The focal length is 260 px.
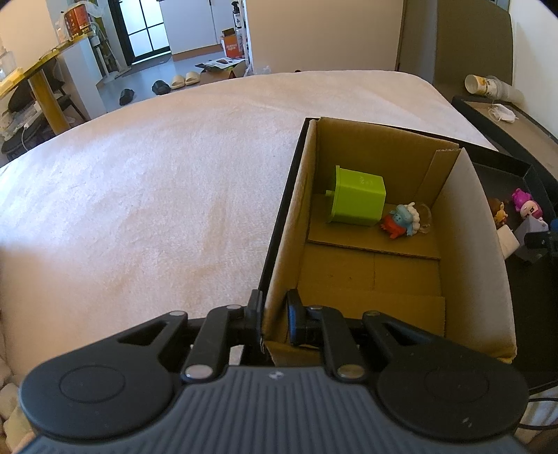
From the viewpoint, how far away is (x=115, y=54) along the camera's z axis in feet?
6.905

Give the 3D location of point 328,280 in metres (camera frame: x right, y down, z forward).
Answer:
(0.048, 0.042, 0.226)

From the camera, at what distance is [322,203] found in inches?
10.74

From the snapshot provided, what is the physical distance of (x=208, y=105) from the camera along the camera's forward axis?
1.517ft

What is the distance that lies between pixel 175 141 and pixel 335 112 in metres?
0.283

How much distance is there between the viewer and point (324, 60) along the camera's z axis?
4.206 feet

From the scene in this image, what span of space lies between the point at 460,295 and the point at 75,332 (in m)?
0.380

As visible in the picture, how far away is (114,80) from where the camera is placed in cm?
212.0

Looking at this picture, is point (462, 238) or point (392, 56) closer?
point (462, 238)

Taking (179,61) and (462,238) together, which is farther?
(179,61)

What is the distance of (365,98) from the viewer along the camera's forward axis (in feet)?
1.430

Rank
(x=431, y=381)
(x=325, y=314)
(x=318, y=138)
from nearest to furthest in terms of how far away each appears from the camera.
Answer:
(x=431, y=381) → (x=325, y=314) → (x=318, y=138)

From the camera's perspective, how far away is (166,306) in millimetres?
226

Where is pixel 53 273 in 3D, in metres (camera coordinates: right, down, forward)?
(-0.306, 0.055, 0.258)

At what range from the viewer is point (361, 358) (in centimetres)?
6.4

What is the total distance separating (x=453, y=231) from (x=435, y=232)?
0.042m

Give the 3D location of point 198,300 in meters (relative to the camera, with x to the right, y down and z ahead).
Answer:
(-0.071, 0.062, 0.229)

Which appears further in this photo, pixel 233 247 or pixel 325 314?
pixel 233 247

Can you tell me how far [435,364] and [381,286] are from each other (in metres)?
0.171

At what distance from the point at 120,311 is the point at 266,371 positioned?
23.2cm

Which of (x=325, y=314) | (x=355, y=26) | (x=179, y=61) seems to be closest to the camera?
(x=325, y=314)

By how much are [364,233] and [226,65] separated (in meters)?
1.441

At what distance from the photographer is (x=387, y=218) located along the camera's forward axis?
0.787ft
